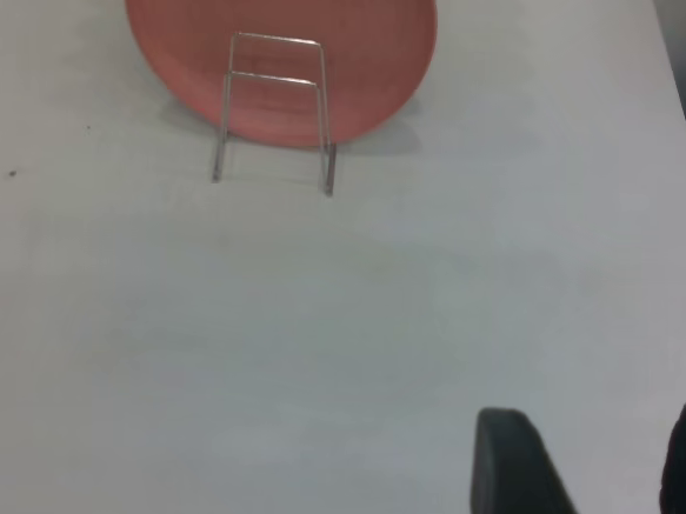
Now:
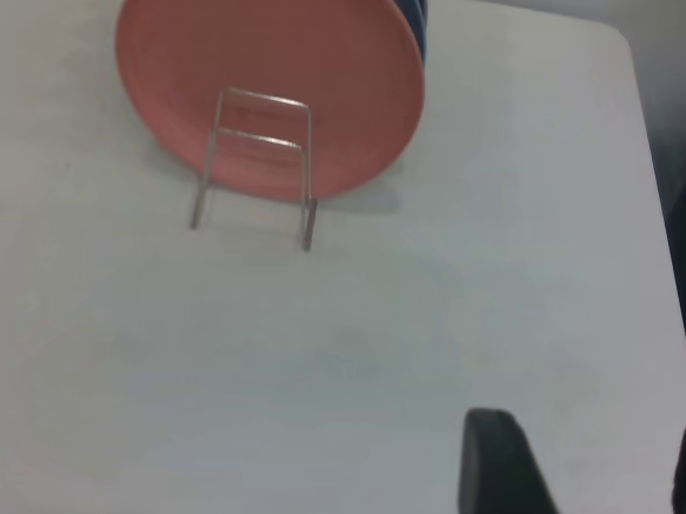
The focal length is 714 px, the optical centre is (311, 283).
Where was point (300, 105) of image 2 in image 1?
[312, 43]
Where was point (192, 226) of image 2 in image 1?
[212, 181]
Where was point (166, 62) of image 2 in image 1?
[176, 15]
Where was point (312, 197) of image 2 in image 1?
[331, 142]
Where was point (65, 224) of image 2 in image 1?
[89, 185]
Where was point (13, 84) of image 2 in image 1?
[29, 53]
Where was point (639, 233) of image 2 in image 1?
[666, 157]
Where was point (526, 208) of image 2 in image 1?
[549, 140]
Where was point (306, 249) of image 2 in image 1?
[328, 197]
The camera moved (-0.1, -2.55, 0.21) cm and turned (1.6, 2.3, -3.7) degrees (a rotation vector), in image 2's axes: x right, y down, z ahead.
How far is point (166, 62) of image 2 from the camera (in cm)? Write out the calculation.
Match in image 1: (176, 15)
Lens distortion: small
Corrected for the turn = (176, 15) rotated by (-1.6, -2.3, 3.7) degrees = (165, 26)
Shift in y = 26 - 62 = -36 px
Pixels from centre = 26 - 283 = -257 px
Depth = (focal length * move down - pixels from centre * move ahead) / shift = (714 * (-2.55) - (-257) * 0.21) / (-36) = (-1820.7 - (-53.97)) / (-36) = -1766.73 / (-36) = 49.1 cm
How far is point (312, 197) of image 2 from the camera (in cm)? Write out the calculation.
Match in image 1: (331, 142)
Lens distortion: small
Corrected for the turn = (331, 142) rotated by (-1.6, -2.3, 3.7) degrees = (311, 163)
Shift in y = 163 - 197 = -34 px
Pixels from centre = 163 - 283 = -120 px
Depth = (focal length * move down - pixels from centre * move ahead) / shift = (714 * (-2.55) - (-120) * 0.21) / (-34) = (-1820.7 - (-25.2)) / (-34) = -1795.5 / (-34) = 52.8 cm
